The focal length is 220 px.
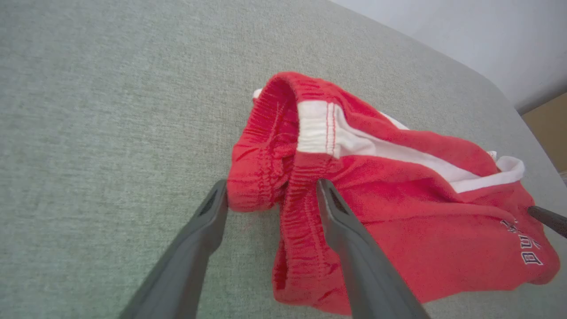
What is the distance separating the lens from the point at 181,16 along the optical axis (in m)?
0.17

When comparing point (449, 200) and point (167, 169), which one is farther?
point (449, 200)

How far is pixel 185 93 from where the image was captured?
0.14 metres

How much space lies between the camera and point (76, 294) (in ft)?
0.29

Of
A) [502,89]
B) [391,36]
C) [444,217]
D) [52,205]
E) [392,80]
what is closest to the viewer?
[52,205]

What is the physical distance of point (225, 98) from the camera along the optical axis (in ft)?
0.49

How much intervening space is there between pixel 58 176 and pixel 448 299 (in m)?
0.28

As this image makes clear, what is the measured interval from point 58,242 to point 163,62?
0.12 meters

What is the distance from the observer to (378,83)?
230 mm

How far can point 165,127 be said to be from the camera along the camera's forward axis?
0.413 ft

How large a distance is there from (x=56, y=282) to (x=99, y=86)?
0.10 m

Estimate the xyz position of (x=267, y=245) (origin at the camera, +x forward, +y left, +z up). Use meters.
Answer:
(0.125, 0.009, -0.044)

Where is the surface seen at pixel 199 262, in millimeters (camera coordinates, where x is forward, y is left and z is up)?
(69, 27, -30)

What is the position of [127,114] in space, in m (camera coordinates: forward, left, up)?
(0.121, 0.088, 0.031)

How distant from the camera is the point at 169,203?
4.48 inches

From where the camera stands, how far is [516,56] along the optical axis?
595mm

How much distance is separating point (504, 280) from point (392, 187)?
0.515 ft

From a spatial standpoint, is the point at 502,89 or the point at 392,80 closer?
the point at 392,80

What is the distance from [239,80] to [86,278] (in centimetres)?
14.2

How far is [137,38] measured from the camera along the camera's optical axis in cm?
14.3

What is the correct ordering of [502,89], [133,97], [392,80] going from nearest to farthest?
[133,97] → [392,80] → [502,89]

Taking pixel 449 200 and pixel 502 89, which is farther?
pixel 502 89

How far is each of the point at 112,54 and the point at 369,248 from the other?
0.18 meters
